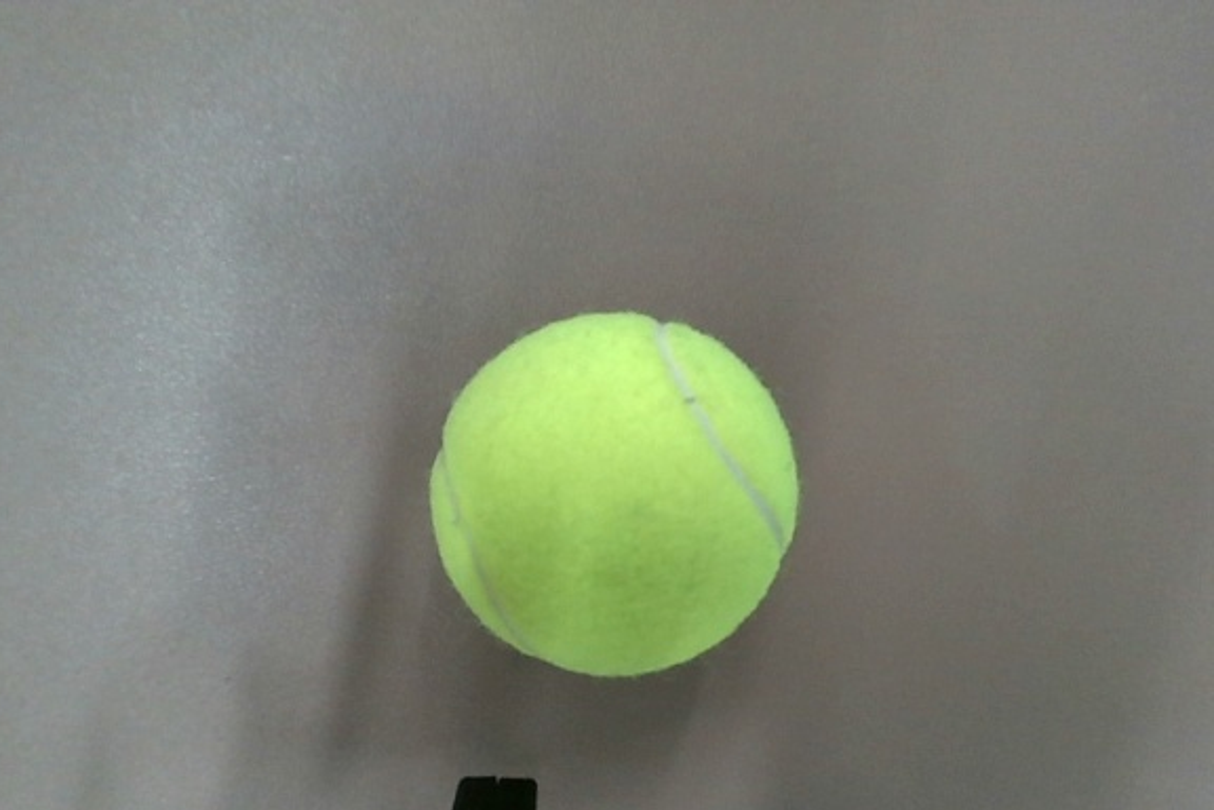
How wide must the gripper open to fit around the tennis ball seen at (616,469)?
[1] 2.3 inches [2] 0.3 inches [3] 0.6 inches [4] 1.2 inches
1
